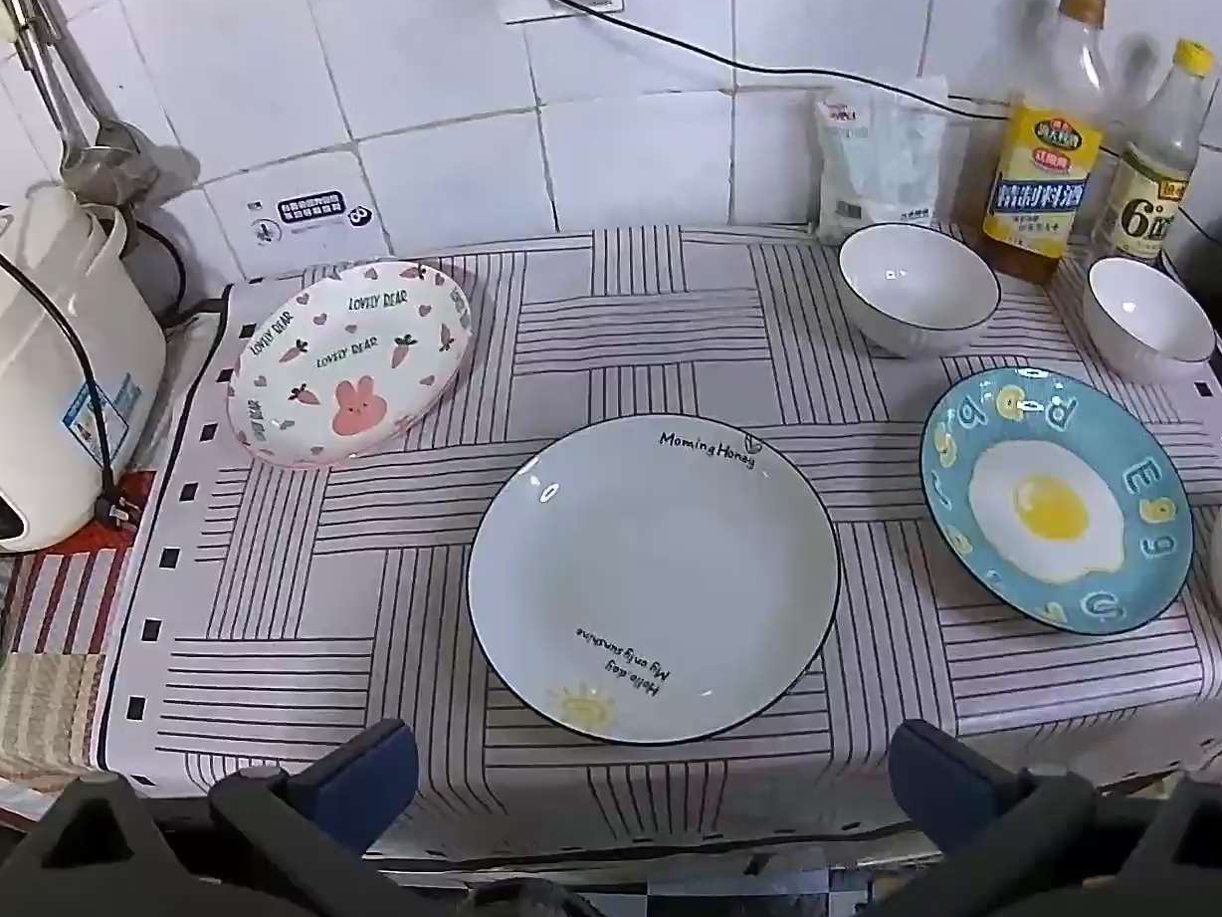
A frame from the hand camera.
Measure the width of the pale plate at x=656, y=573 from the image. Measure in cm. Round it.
21 centimeters
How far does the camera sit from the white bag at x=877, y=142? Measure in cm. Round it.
49 centimeters
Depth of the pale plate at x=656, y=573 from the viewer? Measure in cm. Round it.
44 centimeters
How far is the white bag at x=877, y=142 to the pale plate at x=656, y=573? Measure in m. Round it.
0.37 meters
